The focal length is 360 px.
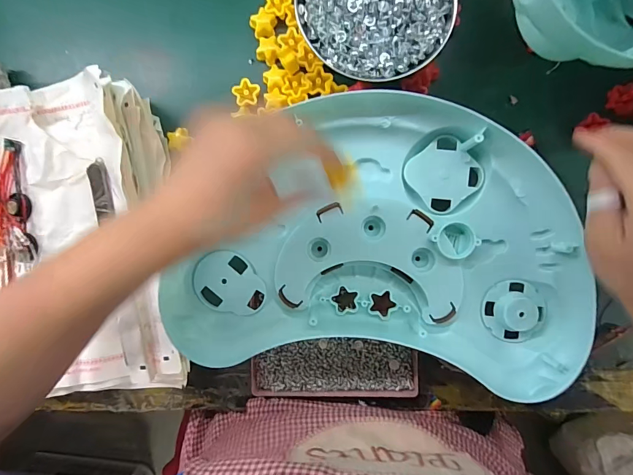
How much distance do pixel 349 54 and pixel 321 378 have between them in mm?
299

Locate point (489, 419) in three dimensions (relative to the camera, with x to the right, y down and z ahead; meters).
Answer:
(0.178, 0.187, 0.369)

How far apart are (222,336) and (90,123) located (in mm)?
248

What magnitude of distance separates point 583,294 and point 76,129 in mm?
472

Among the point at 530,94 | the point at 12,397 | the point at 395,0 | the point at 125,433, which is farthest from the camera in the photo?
the point at 125,433

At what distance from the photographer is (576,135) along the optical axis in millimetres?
256

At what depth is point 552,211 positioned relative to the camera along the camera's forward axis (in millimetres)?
286

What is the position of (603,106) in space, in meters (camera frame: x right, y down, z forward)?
(0.272, -0.124, 0.341)

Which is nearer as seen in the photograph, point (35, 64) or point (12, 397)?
point (12, 397)

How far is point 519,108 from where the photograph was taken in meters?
0.35

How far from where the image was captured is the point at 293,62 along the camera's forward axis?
0.34m

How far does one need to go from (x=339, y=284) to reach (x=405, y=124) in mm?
150

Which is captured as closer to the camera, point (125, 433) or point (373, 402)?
point (373, 402)

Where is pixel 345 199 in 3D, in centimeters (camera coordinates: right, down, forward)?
(2.5, -3.2, 30.8)

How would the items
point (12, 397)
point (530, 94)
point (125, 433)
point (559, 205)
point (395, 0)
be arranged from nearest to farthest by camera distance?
point (12, 397), point (559, 205), point (395, 0), point (530, 94), point (125, 433)

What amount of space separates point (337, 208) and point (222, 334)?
14.6 cm

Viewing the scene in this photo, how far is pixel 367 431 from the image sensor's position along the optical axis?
276 mm

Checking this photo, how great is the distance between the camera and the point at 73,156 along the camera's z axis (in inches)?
13.59

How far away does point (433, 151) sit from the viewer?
309 millimetres

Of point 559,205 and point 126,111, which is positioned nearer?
point 559,205

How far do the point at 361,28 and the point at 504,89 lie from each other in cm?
15.5

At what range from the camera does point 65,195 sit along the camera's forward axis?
0.34 metres

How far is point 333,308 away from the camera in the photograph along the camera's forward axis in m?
0.33
